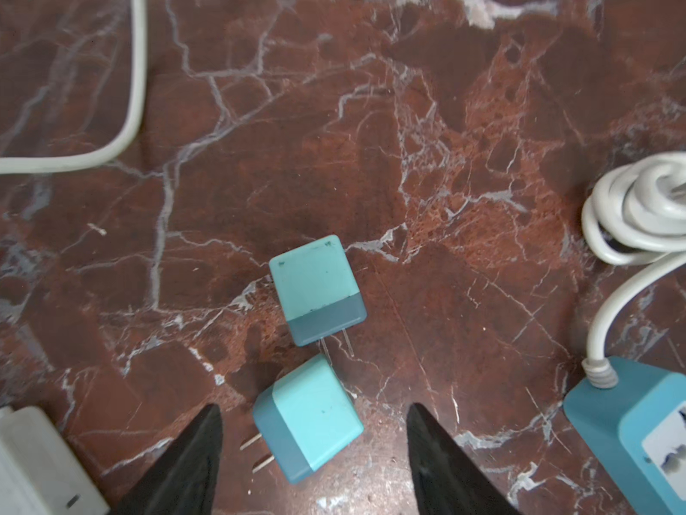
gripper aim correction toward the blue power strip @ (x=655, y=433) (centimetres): right 17, down 5
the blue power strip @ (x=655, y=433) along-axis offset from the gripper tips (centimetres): 3
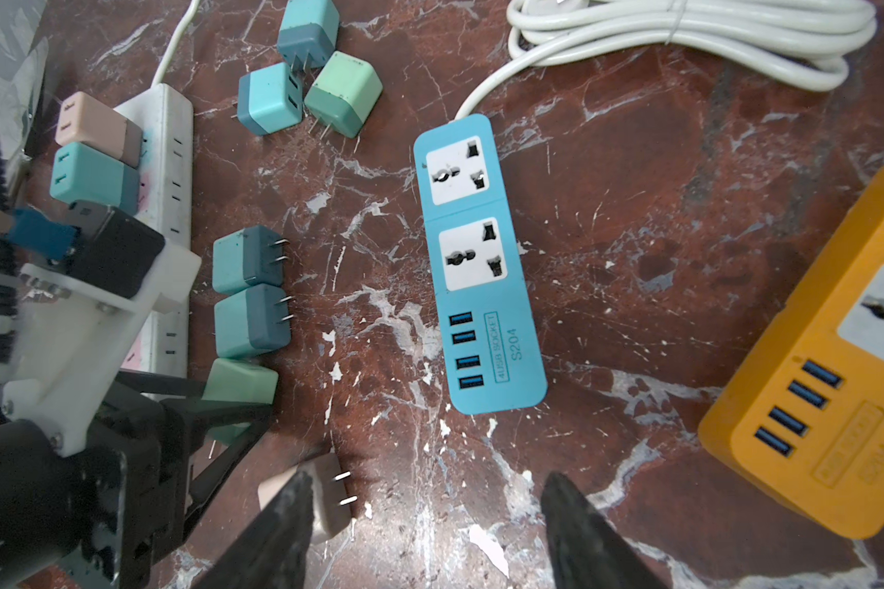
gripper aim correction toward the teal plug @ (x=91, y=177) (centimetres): left 26, up 4
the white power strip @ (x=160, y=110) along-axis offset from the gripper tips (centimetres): 28
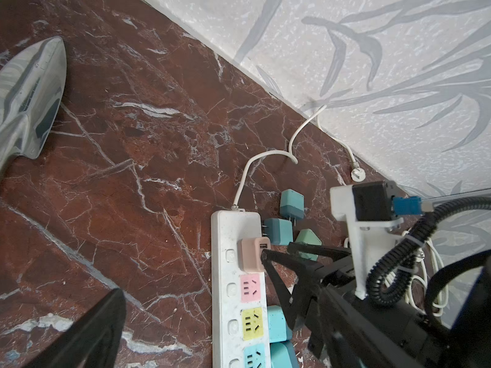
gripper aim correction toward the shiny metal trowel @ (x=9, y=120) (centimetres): left 24, up 4
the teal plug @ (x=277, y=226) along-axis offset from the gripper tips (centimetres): 22
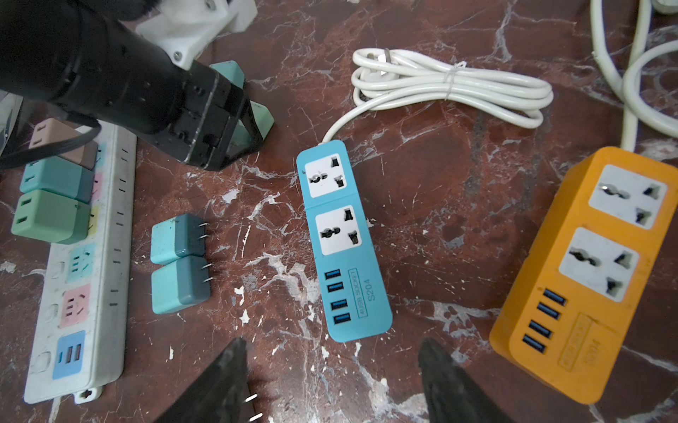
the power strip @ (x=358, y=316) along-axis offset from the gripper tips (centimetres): 6
